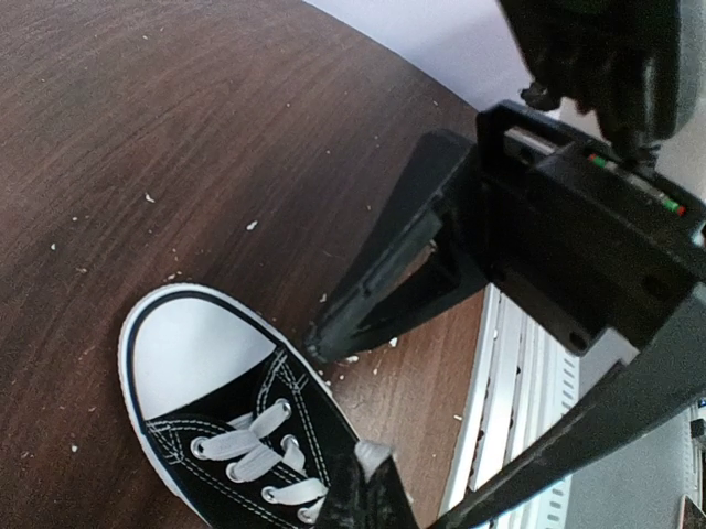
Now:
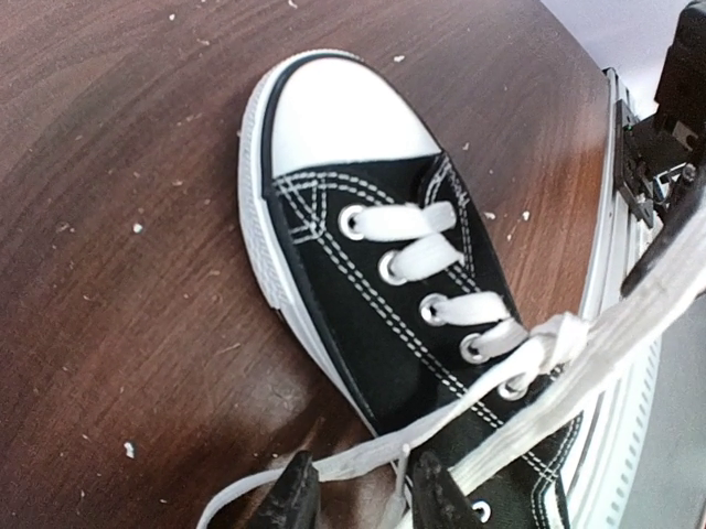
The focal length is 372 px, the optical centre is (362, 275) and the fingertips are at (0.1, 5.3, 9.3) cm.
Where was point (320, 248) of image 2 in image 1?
[184, 468]
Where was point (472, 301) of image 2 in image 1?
[295, 489]
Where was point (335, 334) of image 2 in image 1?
[211, 516]
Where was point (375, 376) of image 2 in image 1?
out of view
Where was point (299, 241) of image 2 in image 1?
[172, 463]
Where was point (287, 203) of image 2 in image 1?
[156, 439]
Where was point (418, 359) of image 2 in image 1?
[271, 523]
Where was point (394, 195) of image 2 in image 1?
[223, 424]
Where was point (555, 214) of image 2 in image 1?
[429, 325]
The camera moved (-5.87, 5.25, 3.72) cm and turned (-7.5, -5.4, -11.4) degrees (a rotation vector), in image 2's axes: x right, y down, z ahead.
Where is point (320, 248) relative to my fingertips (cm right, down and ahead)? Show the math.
In image 1: (184, 468)
Lens distortion: too large to triangulate
Depth ≈ 10.0 cm
Right of the camera = (x − centre x) × depth ÷ focal length = (320 − 362) × 10.0 ÷ 372 = -1.1 cm
Down from the camera = (y − centre y) × depth ÷ focal length = (248 − 275) × 10.0 ÷ 372 = -0.7 cm
Offset = (right, down, depth) − fingertips = (-1.1, -0.7, 10.0) − (0.1, 5.3, 9.3) = (-1.2, -6.0, 0.7) cm
Between the fingers? no
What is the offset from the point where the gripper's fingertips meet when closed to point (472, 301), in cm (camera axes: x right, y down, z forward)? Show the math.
In image 1: (295, 489)
Lens distortion: too large to triangulate
Depth ≈ 10.0 cm
Right of the camera = (x − centre x) × depth ÷ focal length = (472 − 362) × 10.0 ÷ 372 = 3.0 cm
Down from the camera = (y − centre y) × depth ÷ focal length = (301 − 275) × 10.0 ÷ 372 = 0.7 cm
Offset = (right, down, depth) − fingertips = (3.0, 0.7, 10.0) − (0.1, 5.3, 9.3) = (2.9, -4.6, 0.7) cm
Between the fingers? no
